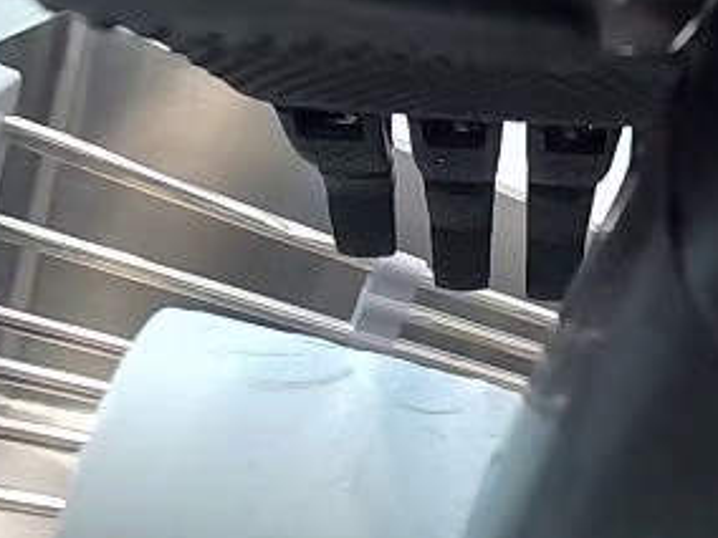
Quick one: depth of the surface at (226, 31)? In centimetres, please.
6.9 cm

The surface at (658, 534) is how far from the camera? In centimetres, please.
6.2 cm

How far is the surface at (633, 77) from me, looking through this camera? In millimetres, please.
74 mm

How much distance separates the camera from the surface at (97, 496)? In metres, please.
0.151 m

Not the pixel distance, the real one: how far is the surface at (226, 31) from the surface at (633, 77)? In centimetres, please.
3.7 cm

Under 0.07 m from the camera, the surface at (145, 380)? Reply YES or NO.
NO

